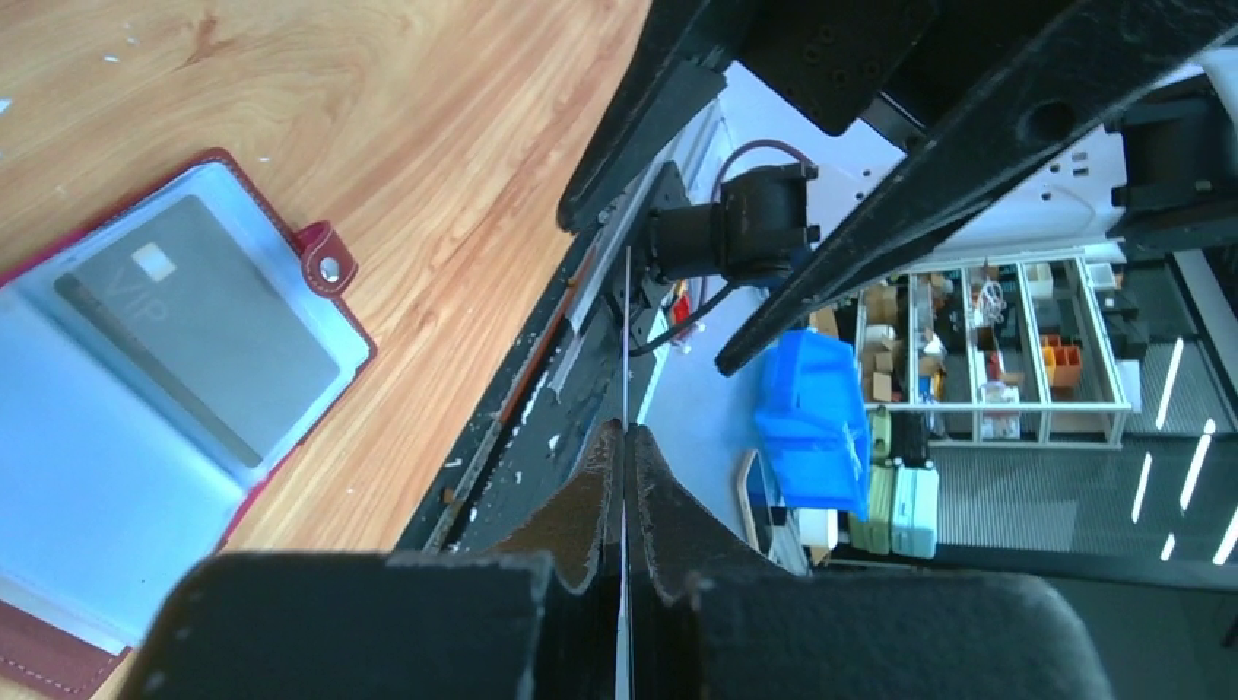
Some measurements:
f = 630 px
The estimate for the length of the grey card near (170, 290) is eighty-four millimetres.
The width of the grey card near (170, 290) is fifty-three millimetres.
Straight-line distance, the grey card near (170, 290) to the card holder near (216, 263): nineteen millimetres.
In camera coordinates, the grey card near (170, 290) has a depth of two hundred seven millimetres.
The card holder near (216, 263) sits two hundred twenty-one millimetres from the camera.
